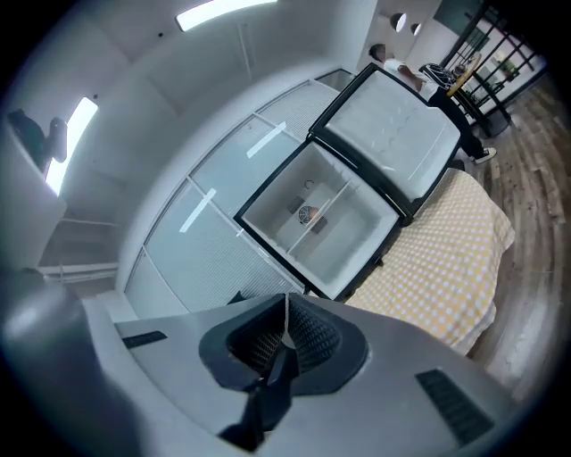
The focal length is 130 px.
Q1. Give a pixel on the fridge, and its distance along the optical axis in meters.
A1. column 335, row 224, 0.6 metres

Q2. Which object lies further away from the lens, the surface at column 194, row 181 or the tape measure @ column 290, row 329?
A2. Not in the image

